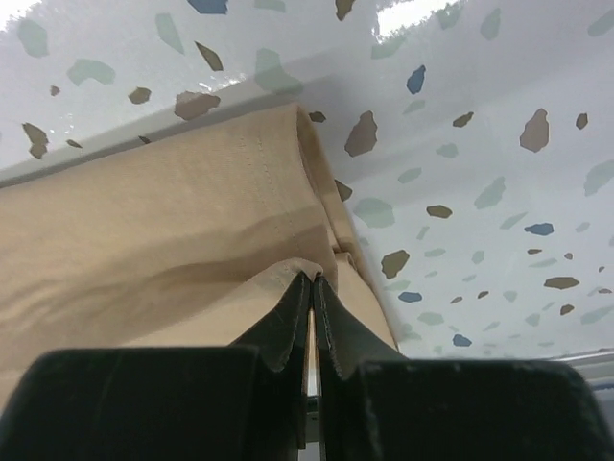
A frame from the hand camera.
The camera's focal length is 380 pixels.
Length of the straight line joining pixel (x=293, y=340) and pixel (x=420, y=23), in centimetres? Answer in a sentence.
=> The distance from pixel (x=293, y=340) to pixel (x=420, y=23) is 11.9 centimetres.
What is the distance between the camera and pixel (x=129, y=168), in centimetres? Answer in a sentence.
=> Pixel (x=129, y=168) lies at roughly 16.9 centimetres from the camera.
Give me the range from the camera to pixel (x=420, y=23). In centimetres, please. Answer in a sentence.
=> The distance from the camera to pixel (x=420, y=23) is 13.3 centimetres.
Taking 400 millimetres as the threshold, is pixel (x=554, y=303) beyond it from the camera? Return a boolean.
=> false
